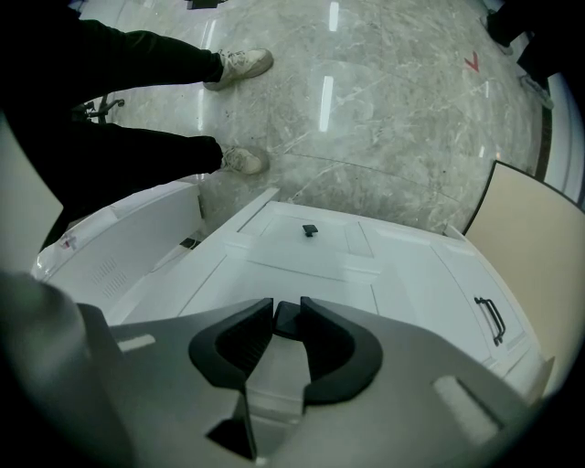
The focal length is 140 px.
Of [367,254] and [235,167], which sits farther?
[235,167]

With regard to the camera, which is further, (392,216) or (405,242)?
(392,216)

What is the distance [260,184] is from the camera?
0.613 m

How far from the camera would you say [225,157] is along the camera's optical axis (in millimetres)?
465

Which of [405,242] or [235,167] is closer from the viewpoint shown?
[405,242]

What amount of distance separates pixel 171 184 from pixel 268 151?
0.607 metres

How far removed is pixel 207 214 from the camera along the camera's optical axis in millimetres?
776

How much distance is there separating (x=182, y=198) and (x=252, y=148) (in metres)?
0.446

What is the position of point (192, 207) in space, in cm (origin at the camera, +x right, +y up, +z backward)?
(-54.5, 12.6, -68.6)

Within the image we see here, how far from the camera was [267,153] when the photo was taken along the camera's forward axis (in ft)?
1.746

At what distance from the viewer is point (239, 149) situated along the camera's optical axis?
490mm

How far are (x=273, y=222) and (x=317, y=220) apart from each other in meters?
0.125

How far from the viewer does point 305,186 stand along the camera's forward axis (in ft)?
1.887

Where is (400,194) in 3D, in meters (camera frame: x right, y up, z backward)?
(0.490, 0.153, -0.493)

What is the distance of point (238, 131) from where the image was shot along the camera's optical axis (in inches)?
19.76

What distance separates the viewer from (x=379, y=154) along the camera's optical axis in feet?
1.448

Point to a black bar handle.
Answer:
[490,319]

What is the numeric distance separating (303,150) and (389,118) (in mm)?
366
